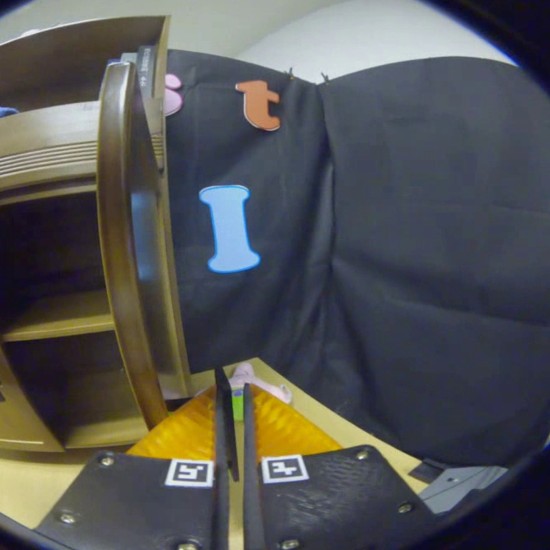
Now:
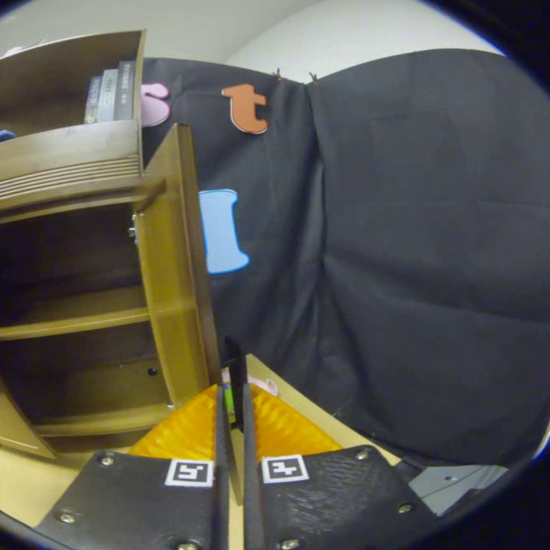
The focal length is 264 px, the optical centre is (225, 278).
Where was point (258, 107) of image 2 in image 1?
[271, 104]
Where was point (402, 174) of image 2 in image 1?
[415, 177]
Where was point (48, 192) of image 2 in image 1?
[57, 170]
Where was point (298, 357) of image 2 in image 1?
[304, 360]
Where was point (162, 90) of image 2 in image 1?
[175, 81]
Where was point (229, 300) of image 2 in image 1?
[237, 300]
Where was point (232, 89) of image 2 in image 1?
[246, 84]
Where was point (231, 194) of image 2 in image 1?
[243, 191]
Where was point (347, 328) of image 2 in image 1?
[354, 332]
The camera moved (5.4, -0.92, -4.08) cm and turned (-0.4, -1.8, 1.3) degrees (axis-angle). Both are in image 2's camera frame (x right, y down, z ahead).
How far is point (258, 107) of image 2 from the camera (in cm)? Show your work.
Match in image 1: (271, 104)
Lens distortion: too large to triangulate
Depth by eye ≈ 85.9 cm
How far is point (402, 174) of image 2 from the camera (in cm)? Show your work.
Match in image 1: (415, 177)
Lens distortion: too large to triangulate
Depth by eye ≈ 65.5 cm
